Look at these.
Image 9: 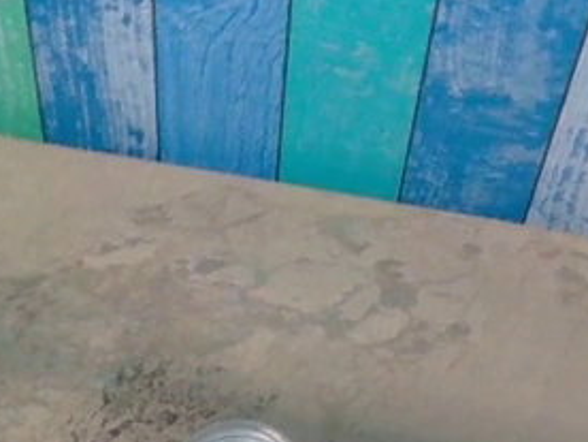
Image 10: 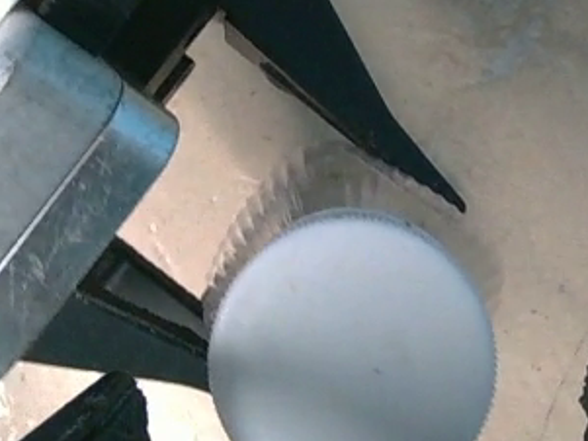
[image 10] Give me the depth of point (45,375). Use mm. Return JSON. {"result_mm": 321}
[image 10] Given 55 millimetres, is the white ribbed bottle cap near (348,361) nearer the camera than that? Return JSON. {"result": false}
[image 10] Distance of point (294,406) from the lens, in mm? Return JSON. {"result_mm": 95}
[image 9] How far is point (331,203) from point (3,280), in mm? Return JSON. {"result_mm": 237}
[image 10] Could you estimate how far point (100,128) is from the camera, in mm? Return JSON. {"result_mm": 93}
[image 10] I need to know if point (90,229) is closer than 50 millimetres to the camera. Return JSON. {"result": false}
